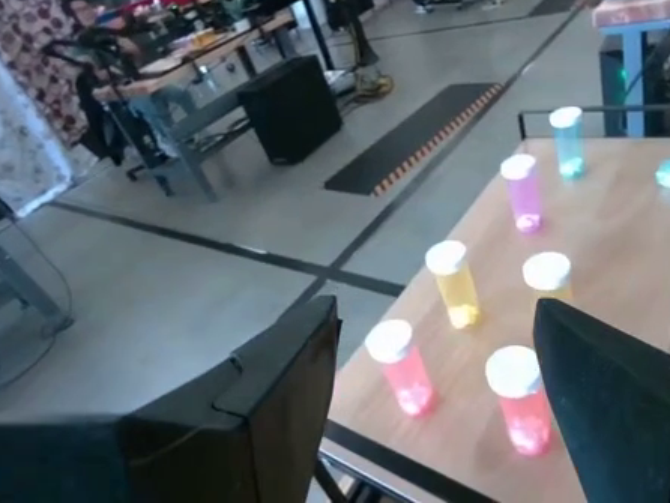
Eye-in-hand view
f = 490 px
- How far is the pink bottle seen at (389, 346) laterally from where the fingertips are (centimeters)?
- 1.7cm to the left
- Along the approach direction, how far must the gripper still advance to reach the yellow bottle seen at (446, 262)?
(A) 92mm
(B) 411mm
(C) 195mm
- (C)
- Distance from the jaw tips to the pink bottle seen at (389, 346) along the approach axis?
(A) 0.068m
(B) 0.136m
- (B)
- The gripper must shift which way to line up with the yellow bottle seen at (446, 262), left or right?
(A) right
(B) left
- (A)
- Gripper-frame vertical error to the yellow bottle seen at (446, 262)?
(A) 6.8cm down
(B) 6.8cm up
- (A)
